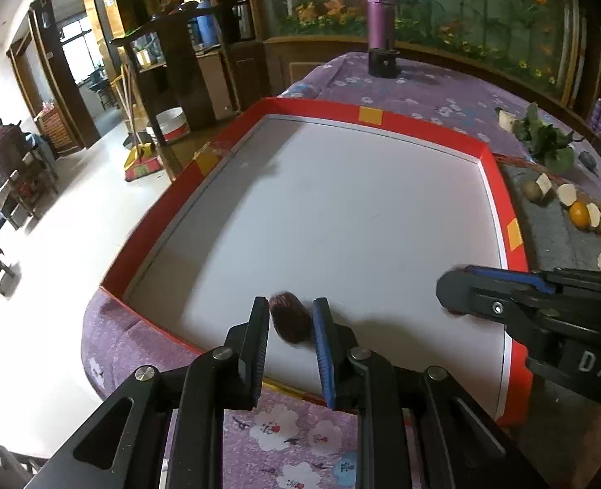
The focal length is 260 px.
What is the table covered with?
A purple floral tablecloth

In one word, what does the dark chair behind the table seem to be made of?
Wood

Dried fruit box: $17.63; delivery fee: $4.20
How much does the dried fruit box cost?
The dried fruit box costs $17.63.

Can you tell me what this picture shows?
A black gripper holds a small dark brown, wrinkled item over a white board with a red border, on a table covered with a purple floral cloth in a room.

Range to the dark red date near (290,317), in inches? No need to be exact.
5 inches

